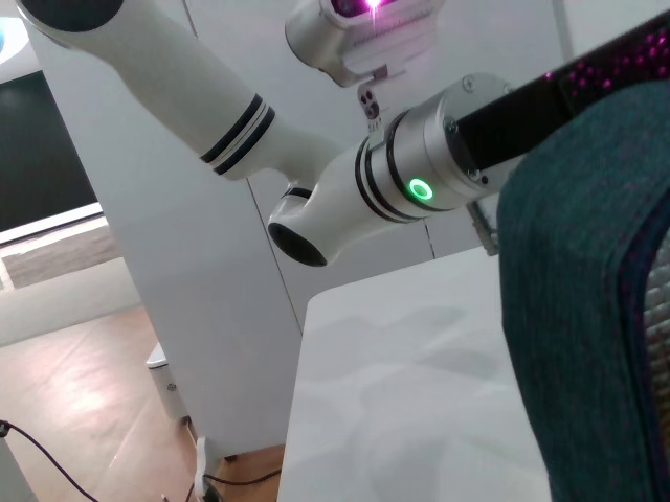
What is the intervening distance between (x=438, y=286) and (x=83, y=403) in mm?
2136

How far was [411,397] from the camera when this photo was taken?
43.7cm

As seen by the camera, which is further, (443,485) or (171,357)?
(171,357)

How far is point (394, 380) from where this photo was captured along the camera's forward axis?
468 millimetres

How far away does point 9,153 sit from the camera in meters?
3.357

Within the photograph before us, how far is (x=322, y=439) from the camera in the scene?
16.67 inches

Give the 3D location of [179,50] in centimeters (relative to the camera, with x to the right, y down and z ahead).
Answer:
(-8.9, -11.1, 34.8)

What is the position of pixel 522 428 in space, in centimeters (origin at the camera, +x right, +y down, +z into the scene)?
(10.5, 10.2, 37.1)

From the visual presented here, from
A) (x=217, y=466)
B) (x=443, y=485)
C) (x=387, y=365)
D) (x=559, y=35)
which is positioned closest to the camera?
(x=443, y=485)

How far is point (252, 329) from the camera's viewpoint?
1524mm

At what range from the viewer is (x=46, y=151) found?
10.938ft

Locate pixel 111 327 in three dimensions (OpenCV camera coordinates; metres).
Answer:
(-1.136, 0.370, 3.146)

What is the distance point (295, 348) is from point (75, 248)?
9.057 feet

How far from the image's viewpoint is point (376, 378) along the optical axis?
1.573ft

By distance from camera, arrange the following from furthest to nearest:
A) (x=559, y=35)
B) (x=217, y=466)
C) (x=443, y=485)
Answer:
(x=217, y=466)
(x=559, y=35)
(x=443, y=485)

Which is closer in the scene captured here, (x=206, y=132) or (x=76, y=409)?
(x=206, y=132)

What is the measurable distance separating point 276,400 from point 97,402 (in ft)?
3.582

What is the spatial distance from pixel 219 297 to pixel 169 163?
0.332 metres

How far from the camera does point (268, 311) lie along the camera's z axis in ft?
4.920

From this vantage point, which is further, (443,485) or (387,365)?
(387,365)

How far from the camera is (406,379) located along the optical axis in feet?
1.522

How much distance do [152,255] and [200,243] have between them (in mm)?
125

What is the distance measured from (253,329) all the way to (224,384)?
0.591 feet
